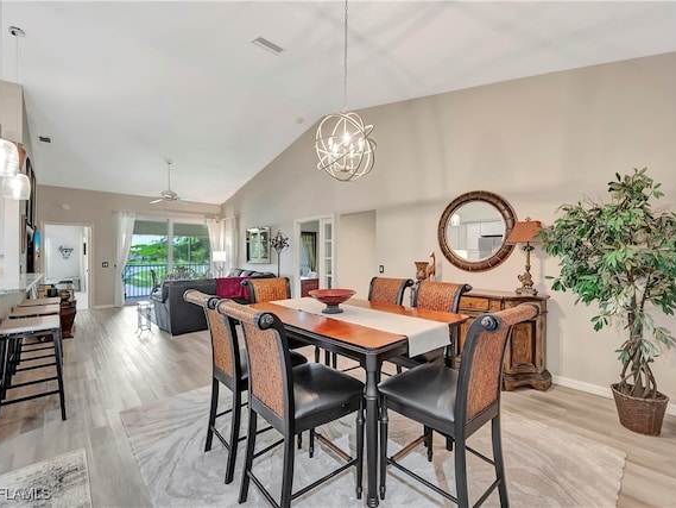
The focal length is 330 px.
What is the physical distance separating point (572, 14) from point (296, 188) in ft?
15.9

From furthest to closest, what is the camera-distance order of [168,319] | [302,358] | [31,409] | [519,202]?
[168,319] → [519,202] → [31,409] → [302,358]

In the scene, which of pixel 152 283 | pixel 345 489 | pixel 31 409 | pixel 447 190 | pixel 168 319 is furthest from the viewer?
pixel 152 283

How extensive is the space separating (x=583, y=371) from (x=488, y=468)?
1791 mm

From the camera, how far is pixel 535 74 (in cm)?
328

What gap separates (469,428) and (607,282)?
1711mm

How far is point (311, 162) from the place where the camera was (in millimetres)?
6049

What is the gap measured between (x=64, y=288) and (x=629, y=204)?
8.62 meters

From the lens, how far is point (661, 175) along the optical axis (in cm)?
265

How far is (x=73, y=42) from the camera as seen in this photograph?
131 inches

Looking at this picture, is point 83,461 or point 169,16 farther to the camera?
point 169,16

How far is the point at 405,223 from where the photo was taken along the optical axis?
4512 millimetres

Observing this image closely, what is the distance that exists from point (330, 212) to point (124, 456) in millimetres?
4265

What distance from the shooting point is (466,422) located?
4.78 ft

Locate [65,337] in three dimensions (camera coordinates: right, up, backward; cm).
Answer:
(-403, -124, -501)

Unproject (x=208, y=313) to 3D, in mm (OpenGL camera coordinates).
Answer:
(-813, -375, -2097)

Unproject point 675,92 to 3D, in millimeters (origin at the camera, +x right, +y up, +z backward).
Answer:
(2756, 1318, -2574)

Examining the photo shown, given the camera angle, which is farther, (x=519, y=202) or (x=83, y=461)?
(x=519, y=202)

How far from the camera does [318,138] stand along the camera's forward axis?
2.56 metres

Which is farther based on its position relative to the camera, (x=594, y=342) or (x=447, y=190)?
(x=447, y=190)

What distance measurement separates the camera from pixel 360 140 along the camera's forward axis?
2.44 meters

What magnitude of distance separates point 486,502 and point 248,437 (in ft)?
4.30

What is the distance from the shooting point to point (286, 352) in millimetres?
1488
